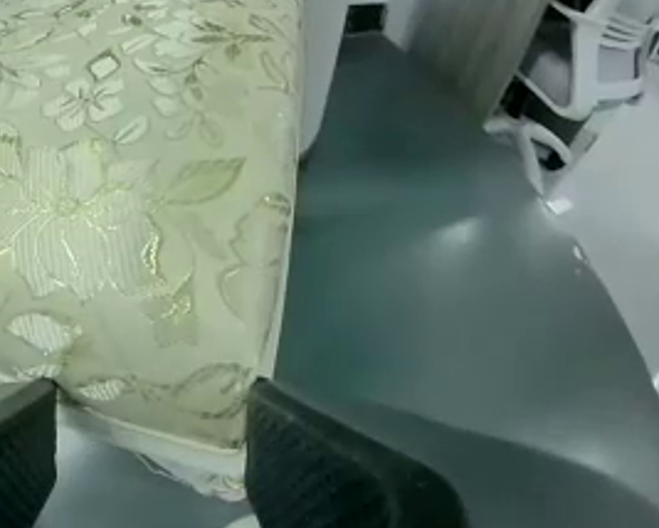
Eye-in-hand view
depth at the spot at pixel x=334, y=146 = 0.76 m
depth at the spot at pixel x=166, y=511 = 0.37 m
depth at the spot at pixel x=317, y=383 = 0.53 m
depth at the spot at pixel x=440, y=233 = 0.71 m
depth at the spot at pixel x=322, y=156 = 0.74 m
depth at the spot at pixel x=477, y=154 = 0.85 m
